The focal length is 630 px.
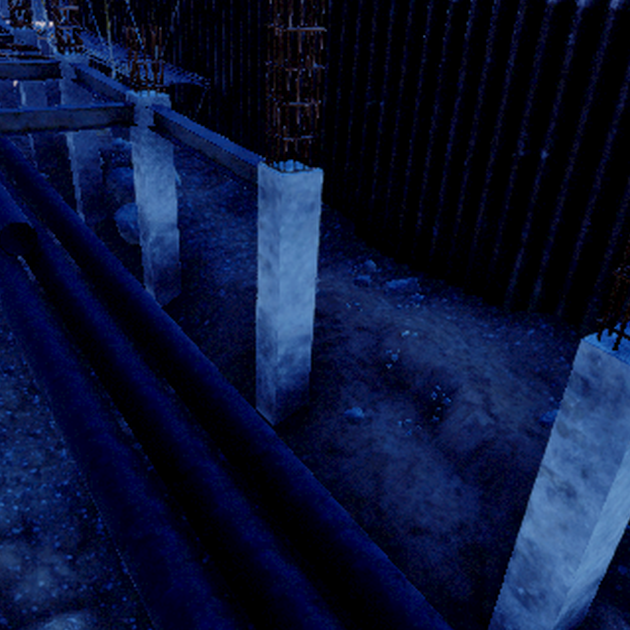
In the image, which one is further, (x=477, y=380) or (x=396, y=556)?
(x=477, y=380)

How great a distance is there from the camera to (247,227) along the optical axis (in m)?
15.7

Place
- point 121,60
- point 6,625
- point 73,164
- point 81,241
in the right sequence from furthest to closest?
point 121,60, point 73,164, point 81,241, point 6,625

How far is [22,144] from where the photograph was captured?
2186cm

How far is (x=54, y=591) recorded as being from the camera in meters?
7.75

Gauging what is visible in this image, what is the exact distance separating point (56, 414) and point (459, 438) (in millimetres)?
5417

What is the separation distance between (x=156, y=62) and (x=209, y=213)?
16.4 feet

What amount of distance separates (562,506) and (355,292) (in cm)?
736

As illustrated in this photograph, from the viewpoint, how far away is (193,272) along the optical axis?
14.1 m

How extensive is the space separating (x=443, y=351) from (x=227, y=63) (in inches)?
461

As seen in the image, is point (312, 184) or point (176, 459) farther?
point (312, 184)

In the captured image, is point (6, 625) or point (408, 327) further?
point (408, 327)

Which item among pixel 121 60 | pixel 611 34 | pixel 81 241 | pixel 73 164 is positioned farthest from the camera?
pixel 121 60

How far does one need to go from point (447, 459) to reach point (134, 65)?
28.3 ft

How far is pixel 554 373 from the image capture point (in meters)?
9.38

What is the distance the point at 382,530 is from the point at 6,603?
4659mm

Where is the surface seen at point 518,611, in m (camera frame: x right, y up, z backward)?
(1.99, -2.90, -5.97)

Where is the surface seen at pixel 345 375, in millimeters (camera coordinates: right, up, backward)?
(512, -1011, -10261)

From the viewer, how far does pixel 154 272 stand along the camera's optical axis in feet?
43.1

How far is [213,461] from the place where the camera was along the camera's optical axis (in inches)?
293

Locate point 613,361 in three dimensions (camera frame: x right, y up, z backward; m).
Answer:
(2.17, -0.35, -4.54)

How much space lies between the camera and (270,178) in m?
8.13

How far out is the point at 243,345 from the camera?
1176 cm
